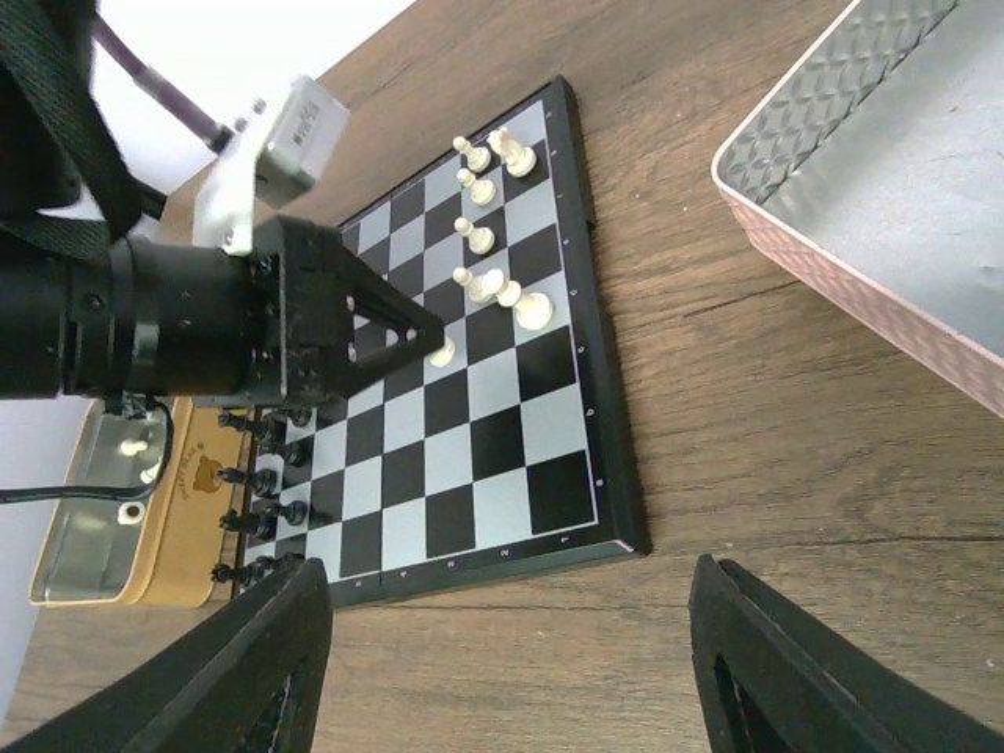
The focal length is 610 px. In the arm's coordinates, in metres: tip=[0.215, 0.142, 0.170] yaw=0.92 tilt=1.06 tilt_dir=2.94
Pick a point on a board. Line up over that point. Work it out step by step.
Board: pixel (479, 469)
Where the gripper would land: (792, 644)
Offset right in the image ≈ -0.125 m
Offset up in the image ≈ 0.081 m
Image right, in the arm's axes = (cos(yaw), sin(yaw)) = (cos(0.92), sin(0.92)) = (0.606, 0.796)
Image up, in the arm's axes = (-sin(yaw), cos(yaw)) = (-0.796, 0.606)
Move = offset right · image right + offset up · image up = -0.125 · (0.606, 0.796) + 0.081 · (-0.796, 0.606) = (-0.140, -0.050) m
New position = tip + move = (0.215, 0.142) + (-0.140, -0.050) = (0.075, 0.092) m
Length of the move = √((-0.140)² + (-0.050)²) = 0.149 m
Lined up before moving (within 0.02 m)? 0.149 ≥ 0.02, so no
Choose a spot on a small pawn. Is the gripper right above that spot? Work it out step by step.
Small pawn: pixel (479, 236)
Where the gripper would land: (792, 644)
Offset right in the image ≈ -0.118 m
Offset up in the image ≈ 0.213 m
Image right, in the arm's axes = (cos(yaw), sin(yaw)) = (cos(0.92), sin(0.92)) = (0.606, 0.796)
Image up, in the arm's axes = (-sin(yaw), cos(yaw)) = (-0.796, 0.606)
Move = offset right · image right + offset up · image up = -0.118 · (0.606, 0.796) + 0.213 · (-0.796, 0.606) = (-0.241, 0.035) m
New position = tip + move = (0.215, 0.142) + (-0.241, 0.035) = (-0.026, 0.177) m
Length of the move = √((-0.241)² + 0.035²) = 0.244 m
Lined up (within 0.02 m)? 0.244 ≥ 0.02, so no
